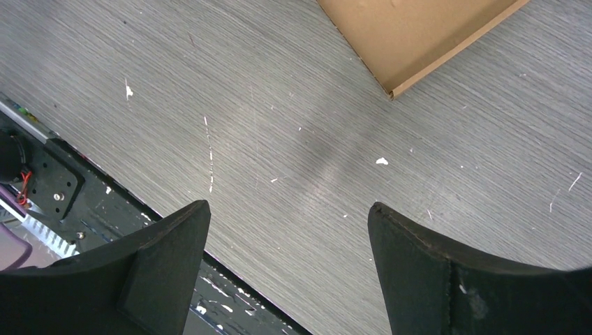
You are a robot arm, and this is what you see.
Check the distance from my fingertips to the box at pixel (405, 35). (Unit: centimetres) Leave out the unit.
20.1

